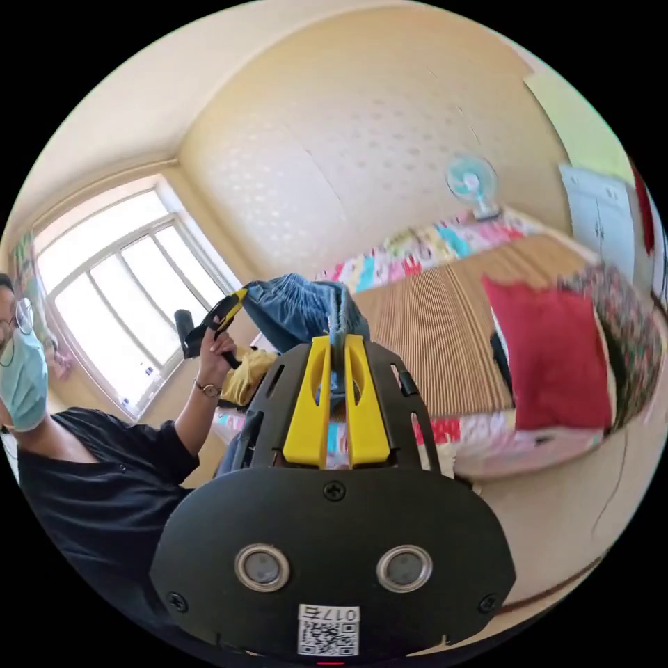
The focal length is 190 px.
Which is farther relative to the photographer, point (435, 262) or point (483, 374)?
point (435, 262)

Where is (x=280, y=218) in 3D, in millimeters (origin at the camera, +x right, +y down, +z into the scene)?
(-550, -1253, 1722)

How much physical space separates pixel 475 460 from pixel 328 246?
6.456 feet

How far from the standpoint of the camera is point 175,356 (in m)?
1.449

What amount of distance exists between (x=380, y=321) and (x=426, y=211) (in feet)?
4.094

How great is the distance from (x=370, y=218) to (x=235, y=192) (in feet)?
4.880

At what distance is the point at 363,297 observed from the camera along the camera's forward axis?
3.573ft

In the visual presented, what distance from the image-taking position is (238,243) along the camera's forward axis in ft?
6.683

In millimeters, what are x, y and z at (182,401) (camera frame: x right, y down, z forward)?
(-1306, 510, 1333)

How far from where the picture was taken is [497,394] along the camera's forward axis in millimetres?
349

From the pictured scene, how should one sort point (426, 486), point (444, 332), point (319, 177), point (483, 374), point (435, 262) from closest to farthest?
point (426, 486), point (483, 374), point (444, 332), point (435, 262), point (319, 177)

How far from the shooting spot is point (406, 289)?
35.67 inches

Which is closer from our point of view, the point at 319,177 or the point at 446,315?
the point at 446,315

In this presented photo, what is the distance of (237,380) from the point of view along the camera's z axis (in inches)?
31.38

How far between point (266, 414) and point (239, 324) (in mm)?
2153

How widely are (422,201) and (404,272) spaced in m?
0.850

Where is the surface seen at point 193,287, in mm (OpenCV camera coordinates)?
(-1536, -588, 1759)

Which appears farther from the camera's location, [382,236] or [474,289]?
[382,236]

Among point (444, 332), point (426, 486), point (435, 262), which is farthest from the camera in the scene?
point (435, 262)

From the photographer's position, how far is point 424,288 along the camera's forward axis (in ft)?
2.702

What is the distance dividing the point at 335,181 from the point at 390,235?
27.09 inches

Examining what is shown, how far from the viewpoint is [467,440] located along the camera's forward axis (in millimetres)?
333

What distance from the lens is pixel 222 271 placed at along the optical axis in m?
2.012
